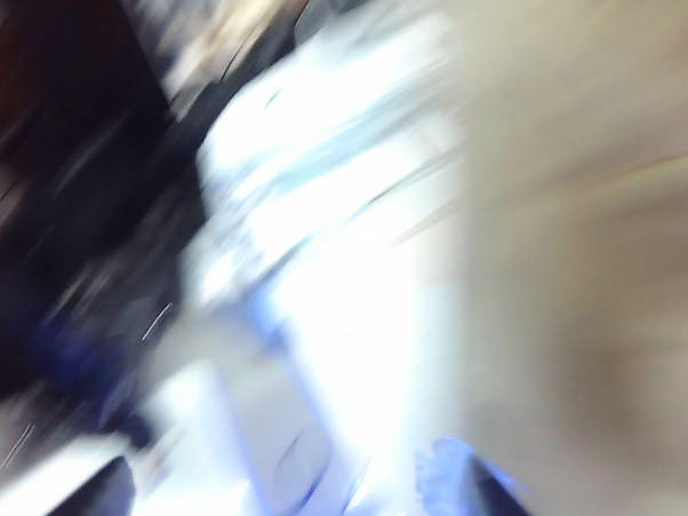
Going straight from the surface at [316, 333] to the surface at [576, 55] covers 42.1 cm.
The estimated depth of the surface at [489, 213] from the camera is 55.1 cm.
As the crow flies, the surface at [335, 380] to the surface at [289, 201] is 25.1 cm.
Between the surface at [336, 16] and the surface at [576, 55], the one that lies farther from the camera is the surface at [336, 16].
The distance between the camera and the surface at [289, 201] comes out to 66.4 cm.
